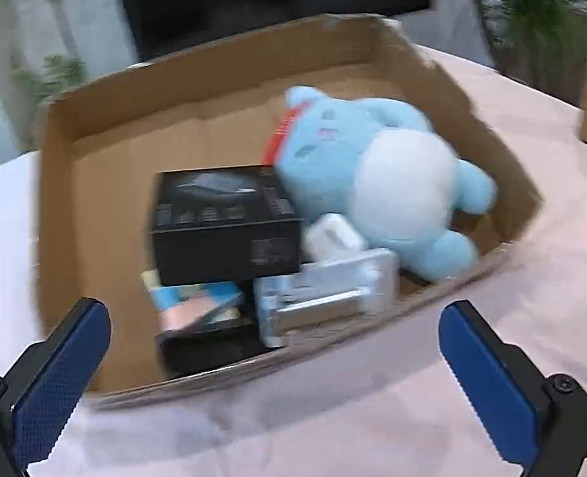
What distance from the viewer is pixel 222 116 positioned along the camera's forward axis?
463mm

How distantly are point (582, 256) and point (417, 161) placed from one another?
22.9 centimetres

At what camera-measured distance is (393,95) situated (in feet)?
1.592

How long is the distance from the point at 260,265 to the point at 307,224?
0.100 metres

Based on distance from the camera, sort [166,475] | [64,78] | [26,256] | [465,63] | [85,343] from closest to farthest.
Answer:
[85,343] → [166,475] → [26,256] → [465,63] → [64,78]

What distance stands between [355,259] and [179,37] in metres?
0.993

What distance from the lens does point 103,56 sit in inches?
44.58

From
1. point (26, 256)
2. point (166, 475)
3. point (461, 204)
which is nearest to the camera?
point (166, 475)

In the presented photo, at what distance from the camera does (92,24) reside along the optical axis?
1047 millimetres

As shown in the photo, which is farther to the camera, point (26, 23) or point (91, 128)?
point (26, 23)

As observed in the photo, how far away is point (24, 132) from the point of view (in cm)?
94.6

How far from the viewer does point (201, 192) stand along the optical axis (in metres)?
0.298

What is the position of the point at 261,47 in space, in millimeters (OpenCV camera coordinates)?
(-38, -231, 435)

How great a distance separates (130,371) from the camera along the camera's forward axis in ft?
1.011

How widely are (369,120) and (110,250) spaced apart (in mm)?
290

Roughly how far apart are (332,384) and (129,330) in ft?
0.600

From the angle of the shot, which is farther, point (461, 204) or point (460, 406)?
point (461, 204)

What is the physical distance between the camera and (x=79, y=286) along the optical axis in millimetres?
342

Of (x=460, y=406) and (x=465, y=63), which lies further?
(x=465, y=63)

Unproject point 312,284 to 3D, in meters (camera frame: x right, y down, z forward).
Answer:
(0.016, 0.037, 0.313)

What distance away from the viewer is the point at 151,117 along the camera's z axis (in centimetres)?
44.4

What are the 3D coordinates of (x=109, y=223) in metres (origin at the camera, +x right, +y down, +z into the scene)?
(-0.194, -0.011, 0.383)
